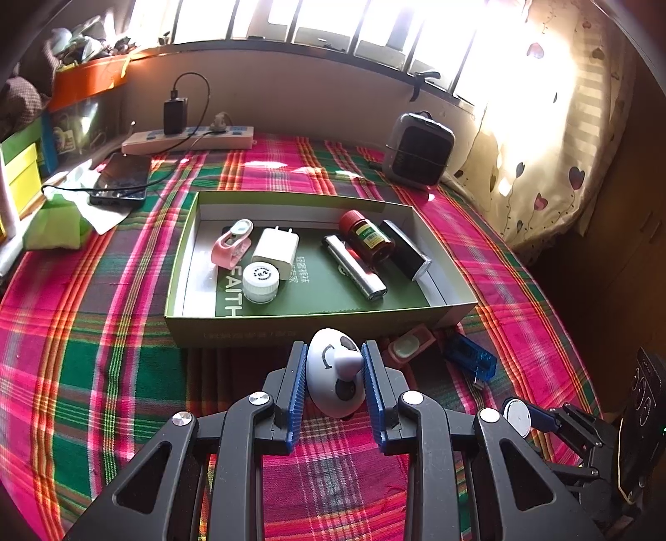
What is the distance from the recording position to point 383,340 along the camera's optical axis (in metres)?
0.19

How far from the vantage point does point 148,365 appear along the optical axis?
131 millimetres

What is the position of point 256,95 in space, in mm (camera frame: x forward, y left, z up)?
(435, 166, 411)

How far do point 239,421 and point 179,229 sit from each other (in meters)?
0.21

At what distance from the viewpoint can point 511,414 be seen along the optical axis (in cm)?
14.6

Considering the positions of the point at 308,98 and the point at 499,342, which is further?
the point at 308,98

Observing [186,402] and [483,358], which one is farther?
[483,358]

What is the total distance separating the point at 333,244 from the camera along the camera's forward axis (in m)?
0.24

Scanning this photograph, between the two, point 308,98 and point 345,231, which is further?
point 308,98

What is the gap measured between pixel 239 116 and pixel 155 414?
1.909 ft

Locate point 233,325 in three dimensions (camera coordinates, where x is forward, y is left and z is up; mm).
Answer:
(137, 56, -24)

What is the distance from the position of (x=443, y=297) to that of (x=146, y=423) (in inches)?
10.74

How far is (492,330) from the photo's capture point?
0.766 feet

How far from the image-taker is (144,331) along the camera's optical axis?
144 mm

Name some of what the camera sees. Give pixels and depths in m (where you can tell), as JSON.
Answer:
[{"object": "white egg-shaped gadget", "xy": [333, 387], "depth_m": 0.106}, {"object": "green cardboard box", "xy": [291, 325], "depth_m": 0.150}, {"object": "phone", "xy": [121, 179]}, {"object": "power strip", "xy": [187, 140], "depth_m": 0.336}, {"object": "small grey heater", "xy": [418, 152], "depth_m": 0.386}]

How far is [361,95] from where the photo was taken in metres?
0.47

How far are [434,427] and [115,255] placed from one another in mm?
268

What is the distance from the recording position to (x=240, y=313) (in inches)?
6.88
